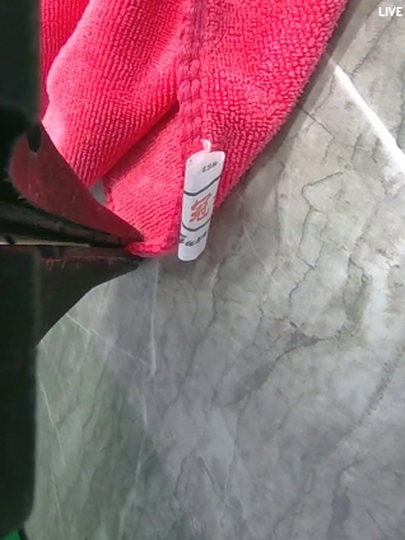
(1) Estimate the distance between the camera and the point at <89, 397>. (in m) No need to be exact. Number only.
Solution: 0.16
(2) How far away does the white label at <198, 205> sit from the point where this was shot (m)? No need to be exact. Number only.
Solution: 0.12
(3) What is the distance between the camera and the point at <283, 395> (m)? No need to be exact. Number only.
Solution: 0.11
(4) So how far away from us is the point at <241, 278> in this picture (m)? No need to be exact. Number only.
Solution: 0.12
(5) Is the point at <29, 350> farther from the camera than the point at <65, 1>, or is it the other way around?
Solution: point at <65, 1>
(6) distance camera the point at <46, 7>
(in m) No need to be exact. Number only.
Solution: 0.16
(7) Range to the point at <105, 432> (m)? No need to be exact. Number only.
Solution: 0.15
